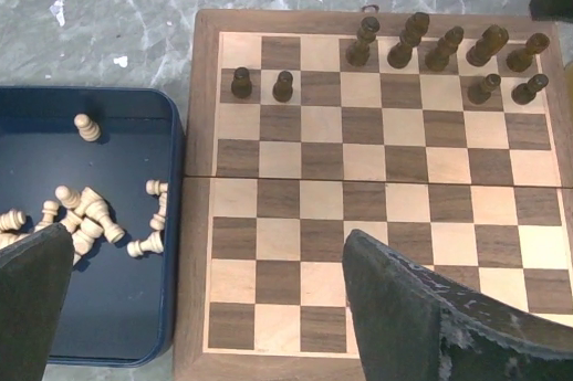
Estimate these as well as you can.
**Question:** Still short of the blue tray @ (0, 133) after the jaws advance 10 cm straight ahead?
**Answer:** Yes

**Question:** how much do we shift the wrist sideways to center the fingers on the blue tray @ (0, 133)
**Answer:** 17.9 cm left

